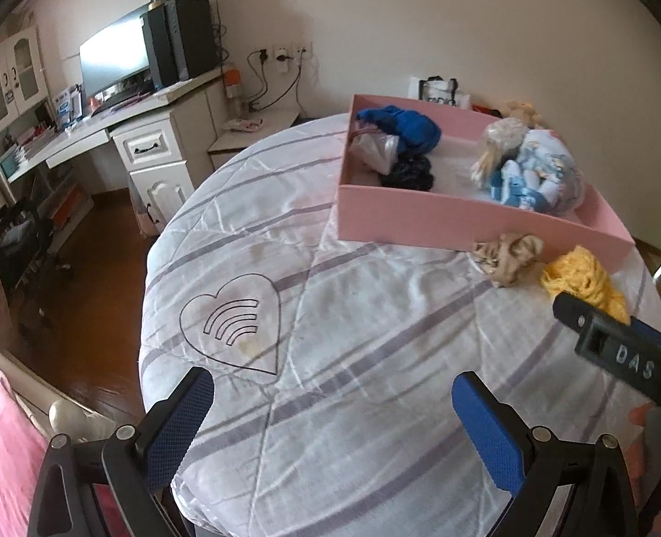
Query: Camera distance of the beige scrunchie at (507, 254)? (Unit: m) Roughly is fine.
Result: Around 0.18 m.
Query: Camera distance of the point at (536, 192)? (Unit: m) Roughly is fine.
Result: Around 0.20 m.
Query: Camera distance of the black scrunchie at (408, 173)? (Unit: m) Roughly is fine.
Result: Around 0.25 m.
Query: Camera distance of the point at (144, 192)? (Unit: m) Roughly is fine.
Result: Around 1.05 m.
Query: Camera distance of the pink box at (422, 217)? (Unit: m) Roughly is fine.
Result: Around 0.20 m.
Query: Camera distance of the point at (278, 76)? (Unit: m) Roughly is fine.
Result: Around 1.16 m.
